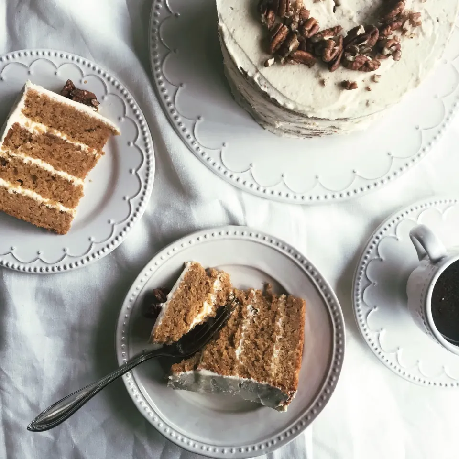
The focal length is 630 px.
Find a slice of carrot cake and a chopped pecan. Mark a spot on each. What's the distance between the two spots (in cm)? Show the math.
Slice of carrot cake: at (251, 353), depth ≈ 47.3 cm
Chopped pecan: at (80, 95), depth ≈ 46.0 cm
Offset in the image plane ≈ 22.8 cm
Depth offset = 47.3 - 46.0 = 1.3 cm
Straight-line distance = √(offset in the image plane² + depth offset²) = √(22.8² + 1.3²) = 22.8 cm
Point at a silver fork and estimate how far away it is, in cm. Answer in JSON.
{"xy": [168, 350], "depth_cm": 46.7}
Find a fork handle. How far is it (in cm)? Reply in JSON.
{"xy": [86, 394], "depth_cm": 45.2}
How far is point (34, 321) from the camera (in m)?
0.491
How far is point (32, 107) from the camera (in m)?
0.459
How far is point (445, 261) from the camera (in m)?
0.435
